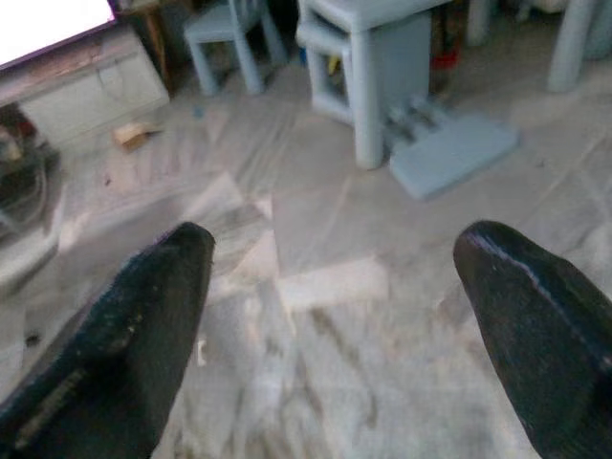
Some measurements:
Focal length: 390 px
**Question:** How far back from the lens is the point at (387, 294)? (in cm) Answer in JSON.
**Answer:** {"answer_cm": 88.6}

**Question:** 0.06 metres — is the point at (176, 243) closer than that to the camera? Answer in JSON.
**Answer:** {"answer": false}

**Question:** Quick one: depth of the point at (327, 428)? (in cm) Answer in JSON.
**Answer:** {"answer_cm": 75.0}

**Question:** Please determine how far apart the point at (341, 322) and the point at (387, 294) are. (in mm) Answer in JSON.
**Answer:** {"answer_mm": 124}

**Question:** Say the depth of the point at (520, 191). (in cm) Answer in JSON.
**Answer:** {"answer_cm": 96.9}

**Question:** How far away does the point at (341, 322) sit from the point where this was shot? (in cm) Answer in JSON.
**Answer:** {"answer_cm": 87.0}

